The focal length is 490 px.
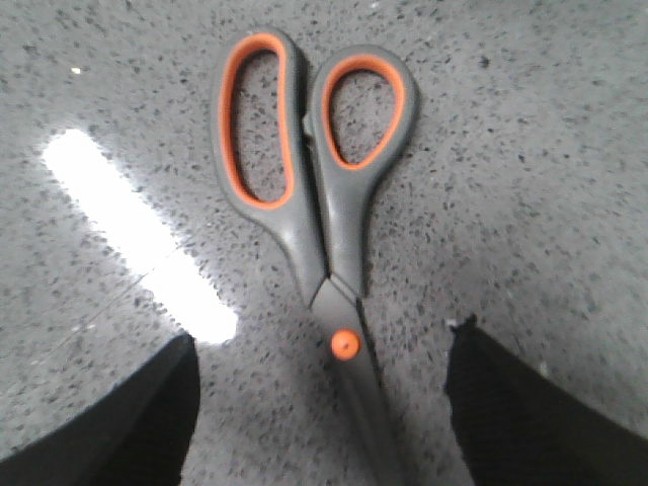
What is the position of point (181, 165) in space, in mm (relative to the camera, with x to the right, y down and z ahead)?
(-56, -26, 191)

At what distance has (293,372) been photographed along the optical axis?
0.610ft

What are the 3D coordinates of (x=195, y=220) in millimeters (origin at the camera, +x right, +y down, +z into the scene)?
(-50, -5, 190)

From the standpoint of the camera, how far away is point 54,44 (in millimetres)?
194

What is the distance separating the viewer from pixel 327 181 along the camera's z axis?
0.180 metres

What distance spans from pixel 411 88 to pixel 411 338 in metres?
0.094

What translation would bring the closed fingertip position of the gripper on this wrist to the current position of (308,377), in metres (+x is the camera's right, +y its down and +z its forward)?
(-0.008, 0.022, 0.069)

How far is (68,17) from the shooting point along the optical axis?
0.195 m

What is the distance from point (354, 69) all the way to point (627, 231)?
122 millimetres

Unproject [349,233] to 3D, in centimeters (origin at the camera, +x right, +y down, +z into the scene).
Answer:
(0.8, 0.0, 18.1)

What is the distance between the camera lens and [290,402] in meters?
0.185

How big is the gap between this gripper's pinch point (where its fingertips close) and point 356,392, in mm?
68

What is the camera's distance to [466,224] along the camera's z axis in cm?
19.2

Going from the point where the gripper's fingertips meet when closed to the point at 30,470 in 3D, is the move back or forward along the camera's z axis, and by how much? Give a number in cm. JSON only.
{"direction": "back", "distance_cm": 5.2}

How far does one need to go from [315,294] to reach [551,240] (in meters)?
0.093

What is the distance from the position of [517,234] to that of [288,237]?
0.089 meters

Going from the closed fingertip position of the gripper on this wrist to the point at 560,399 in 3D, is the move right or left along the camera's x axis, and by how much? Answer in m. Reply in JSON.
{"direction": "right", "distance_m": 0.037}

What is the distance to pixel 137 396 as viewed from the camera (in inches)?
3.36

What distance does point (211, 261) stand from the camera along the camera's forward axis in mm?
189

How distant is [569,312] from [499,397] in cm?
11.9

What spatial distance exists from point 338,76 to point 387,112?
24 mm

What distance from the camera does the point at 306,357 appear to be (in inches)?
7.34
